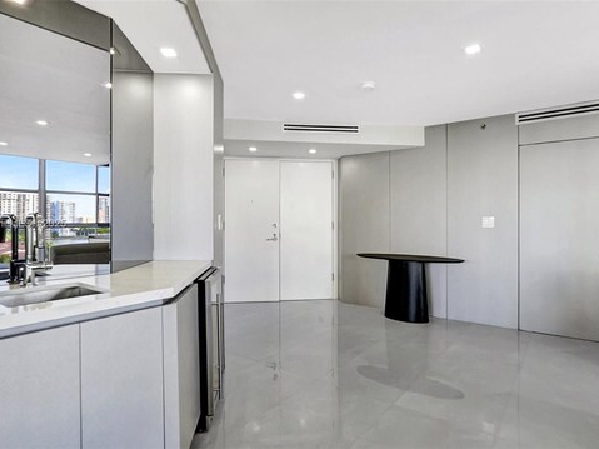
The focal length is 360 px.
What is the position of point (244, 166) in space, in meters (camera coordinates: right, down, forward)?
(-0.82, -0.86, 5.44)

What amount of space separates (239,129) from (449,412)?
358 centimetres

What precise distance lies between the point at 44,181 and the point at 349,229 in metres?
4.19

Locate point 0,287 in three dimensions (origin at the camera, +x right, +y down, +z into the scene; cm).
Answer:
(-133, 28, 164)

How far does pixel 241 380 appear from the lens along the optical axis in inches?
109

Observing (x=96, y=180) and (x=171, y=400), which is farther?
(x=96, y=180)

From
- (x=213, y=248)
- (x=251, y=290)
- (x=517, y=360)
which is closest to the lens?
(x=213, y=248)

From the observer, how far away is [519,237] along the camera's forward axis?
160 inches

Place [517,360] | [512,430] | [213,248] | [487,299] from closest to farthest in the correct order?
[512,430]
[213,248]
[517,360]
[487,299]

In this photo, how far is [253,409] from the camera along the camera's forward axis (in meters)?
2.35

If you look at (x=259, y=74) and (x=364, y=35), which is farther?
(x=259, y=74)

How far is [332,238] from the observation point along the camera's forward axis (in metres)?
5.74

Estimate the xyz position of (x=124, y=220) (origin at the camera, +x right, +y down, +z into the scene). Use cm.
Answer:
(-114, -2, 238)

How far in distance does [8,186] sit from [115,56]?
993mm

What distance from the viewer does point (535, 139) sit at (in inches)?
156

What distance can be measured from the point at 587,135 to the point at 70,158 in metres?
4.56

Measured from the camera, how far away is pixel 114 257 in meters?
2.29

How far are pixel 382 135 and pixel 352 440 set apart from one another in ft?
11.9

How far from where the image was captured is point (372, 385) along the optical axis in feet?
8.79

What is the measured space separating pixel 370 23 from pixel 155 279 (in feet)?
6.48

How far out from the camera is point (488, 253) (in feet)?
14.0

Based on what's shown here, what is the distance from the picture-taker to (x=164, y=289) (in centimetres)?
158

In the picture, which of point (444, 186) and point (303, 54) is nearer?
point (303, 54)
